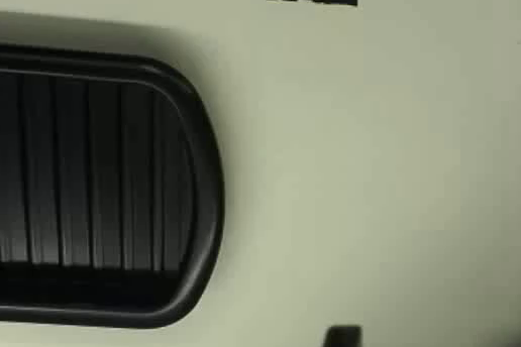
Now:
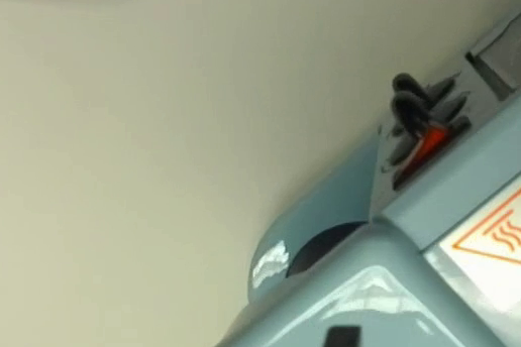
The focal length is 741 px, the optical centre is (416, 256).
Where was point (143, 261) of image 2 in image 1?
out of view
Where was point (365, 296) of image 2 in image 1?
out of view
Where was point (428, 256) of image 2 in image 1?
out of view
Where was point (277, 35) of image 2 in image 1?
out of view
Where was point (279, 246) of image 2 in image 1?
out of view
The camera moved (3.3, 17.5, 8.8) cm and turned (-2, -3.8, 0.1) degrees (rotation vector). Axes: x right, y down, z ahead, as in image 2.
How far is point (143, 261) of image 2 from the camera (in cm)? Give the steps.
Match in image 1: out of view, so can't triangulate
Depth: about 43.6 cm
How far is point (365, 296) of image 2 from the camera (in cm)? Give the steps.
Match in image 1: out of view, so can't triangulate
Depth: about 22.2 cm
